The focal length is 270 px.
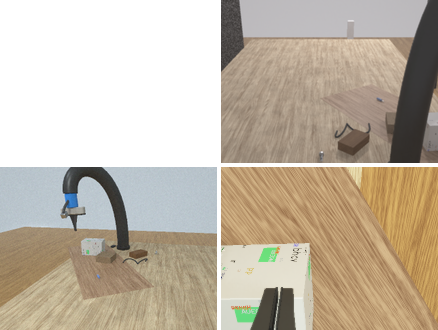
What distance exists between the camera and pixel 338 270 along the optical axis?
0.973ft

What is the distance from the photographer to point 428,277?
1214 millimetres

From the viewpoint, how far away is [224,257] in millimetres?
257

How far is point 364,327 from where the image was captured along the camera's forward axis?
13.32 inches

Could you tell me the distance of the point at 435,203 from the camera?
3.426ft

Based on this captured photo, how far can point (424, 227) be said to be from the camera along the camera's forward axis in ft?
3.588

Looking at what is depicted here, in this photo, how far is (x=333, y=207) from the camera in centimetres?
26.0

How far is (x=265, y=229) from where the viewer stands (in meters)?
0.271

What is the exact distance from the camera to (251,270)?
0.237m
